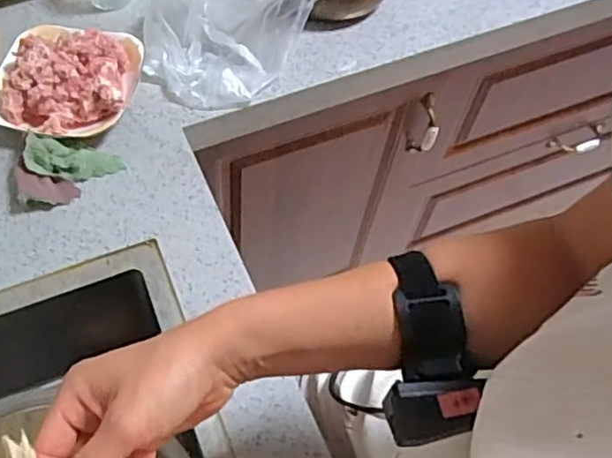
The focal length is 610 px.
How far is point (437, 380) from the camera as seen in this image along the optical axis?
0.386 meters

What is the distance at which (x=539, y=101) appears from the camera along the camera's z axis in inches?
44.03

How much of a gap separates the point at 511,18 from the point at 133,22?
0.507 meters

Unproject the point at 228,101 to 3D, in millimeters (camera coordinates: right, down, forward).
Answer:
(-95, -156, 724)

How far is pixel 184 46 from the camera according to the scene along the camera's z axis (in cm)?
74.6

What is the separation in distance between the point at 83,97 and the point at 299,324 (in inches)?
16.87

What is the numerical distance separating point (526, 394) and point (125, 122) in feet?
1.760

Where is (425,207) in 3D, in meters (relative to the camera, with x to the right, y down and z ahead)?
(0.221, -0.049, 1.249)

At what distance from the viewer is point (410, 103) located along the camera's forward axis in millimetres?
932

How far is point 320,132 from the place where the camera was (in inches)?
34.43

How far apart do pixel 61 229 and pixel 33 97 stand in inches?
6.35

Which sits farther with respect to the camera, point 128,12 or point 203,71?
point 128,12

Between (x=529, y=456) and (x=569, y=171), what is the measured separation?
1.237 metres

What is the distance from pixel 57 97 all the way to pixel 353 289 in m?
0.447

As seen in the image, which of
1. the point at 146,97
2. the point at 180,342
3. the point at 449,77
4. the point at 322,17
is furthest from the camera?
the point at 449,77

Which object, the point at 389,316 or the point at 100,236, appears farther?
the point at 100,236

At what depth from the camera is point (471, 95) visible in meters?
0.992

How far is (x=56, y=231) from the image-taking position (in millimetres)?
622

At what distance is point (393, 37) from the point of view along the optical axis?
807 millimetres

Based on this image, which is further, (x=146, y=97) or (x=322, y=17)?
(x=322, y=17)

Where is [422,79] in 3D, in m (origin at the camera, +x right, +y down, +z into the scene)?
(0.157, -0.211, 0.870)

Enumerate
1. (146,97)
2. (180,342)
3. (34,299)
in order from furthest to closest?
(146,97) > (34,299) > (180,342)

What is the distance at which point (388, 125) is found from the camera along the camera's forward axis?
95.9 cm
